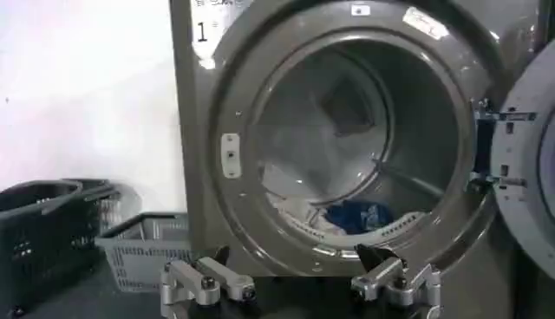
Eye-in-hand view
Operator: Check whether the distance from the camera to the spot at pixel (143, 203) exceeds 16 cm. (yes/no)
Robot: no
Operator: Say the depth of the spot at pixel (145, 205). Measure in cm. Answer in a sentence.
Robot: I'd say 10.0 cm.
Operator: How far back from the lens is the spot at pixel (51, 72) (cm)? Answer in a sentence.
Robot: It's roughly 9.2 cm from the lens.
Operator: please estimate depth for the spot at pixel (146, 222)
Measure in cm. Answer in a sentence.
Robot: The camera is 9.5 cm from the spot at pixel (146, 222).
Operator: What's the range from the camera to the spot at pixel (30, 161) (cm)? Tell me briefly.
Robot: About 9.6 cm from the camera.
Operator: Depth to the spot at pixel (42, 159), please. Measure in cm. Tell me briefly.
Robot: Somewhere near 9.6 cm.
Operator: Would you say the spot at pixel (48, 192) sits under 20 cm away from the camera? (yes/no)
Robot: yes
Operator: I need the actual distance from the spot at pixel (143, 203) to the spot at pixel (42, 159), not the on-screen one. Measure in cm. Answer in a sentence.
Robot: I get 3.6 cm.
